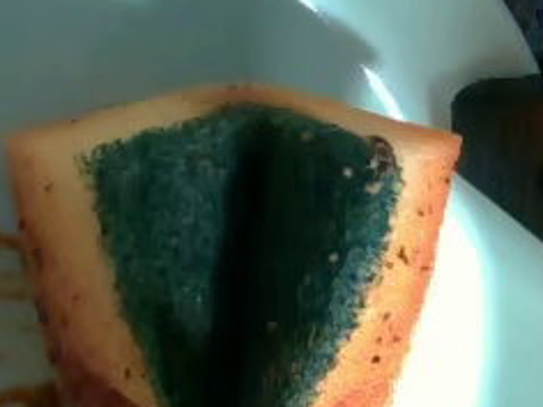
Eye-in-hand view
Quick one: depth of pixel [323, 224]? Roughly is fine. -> 7 cm
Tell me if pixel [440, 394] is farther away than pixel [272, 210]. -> yep
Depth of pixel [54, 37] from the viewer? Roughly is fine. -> 9 cm
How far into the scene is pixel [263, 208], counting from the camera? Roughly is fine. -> 7 cm
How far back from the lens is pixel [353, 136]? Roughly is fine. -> 8 cm
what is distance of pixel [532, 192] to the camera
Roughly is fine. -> 11 cm
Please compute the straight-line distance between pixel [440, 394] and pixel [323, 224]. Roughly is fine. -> 7 cm
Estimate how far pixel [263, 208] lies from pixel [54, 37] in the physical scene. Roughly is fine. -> 4 cm
